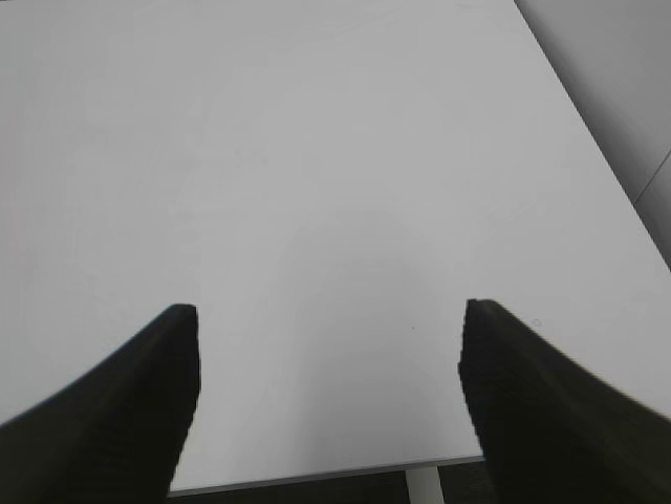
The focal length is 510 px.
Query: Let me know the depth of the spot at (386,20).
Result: 627 mm
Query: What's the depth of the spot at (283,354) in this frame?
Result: 370 mm
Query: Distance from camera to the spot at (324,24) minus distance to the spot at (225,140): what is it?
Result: 120 mm
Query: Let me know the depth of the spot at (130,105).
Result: 523 mm
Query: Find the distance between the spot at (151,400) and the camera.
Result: 93 mm
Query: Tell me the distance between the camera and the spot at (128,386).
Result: 84 mm
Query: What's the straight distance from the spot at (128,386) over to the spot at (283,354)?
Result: 293 mm
